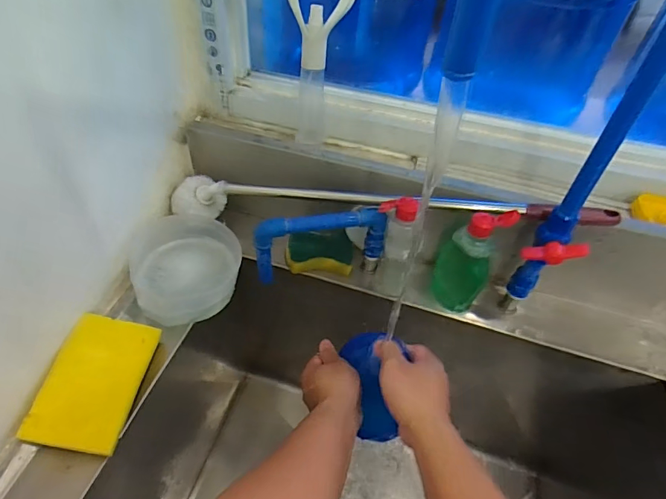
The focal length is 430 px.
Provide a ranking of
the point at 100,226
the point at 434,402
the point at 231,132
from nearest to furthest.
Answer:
the point at 434,402 → the point at 100,226 → the point at 231,132

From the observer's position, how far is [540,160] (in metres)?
0.617

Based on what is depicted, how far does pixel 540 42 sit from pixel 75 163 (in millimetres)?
642

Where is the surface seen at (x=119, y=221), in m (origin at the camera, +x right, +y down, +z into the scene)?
(-0.282, -0.037, 0.545)

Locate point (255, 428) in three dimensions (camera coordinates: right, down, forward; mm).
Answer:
(-189, 432, 1022)

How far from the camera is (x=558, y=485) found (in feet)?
2.553

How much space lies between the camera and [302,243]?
0.653m

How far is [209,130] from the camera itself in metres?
0.615

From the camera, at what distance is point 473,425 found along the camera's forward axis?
105.2 cm

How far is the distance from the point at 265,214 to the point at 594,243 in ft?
1.604

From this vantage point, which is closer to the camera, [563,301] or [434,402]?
[434,402]

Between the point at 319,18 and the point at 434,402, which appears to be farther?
the point at 319,18

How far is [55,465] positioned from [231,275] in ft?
0.949

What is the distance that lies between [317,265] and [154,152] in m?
0.286

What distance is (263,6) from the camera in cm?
73.0

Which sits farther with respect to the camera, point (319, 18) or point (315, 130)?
point (315, 130)

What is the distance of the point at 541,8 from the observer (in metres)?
0.610

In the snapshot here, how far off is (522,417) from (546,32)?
2.509 ft

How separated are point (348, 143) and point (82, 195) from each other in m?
0.382

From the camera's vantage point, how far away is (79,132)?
1.453 feet

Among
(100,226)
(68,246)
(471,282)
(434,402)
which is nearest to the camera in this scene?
(434,402)

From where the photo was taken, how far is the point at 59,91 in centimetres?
40.9

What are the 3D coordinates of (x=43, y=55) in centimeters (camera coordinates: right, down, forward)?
(-27.3, -18.3, 38.5)
